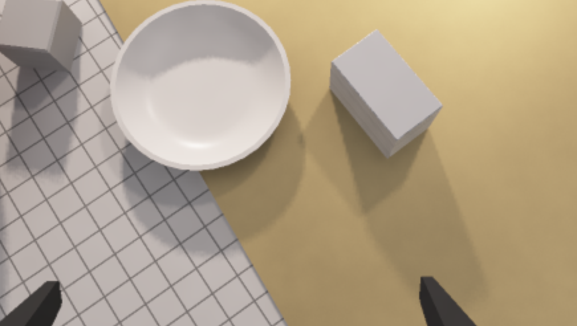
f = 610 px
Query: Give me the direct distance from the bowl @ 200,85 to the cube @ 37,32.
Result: about 97 millimeters
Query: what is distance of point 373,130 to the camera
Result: about 339 millimeters
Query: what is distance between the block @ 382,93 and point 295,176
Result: about 74 millimeters
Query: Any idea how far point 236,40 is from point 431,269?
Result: about 177 millimeters
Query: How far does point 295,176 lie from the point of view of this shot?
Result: about 354 millimeters
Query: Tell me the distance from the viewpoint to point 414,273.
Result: about 340 millimeters
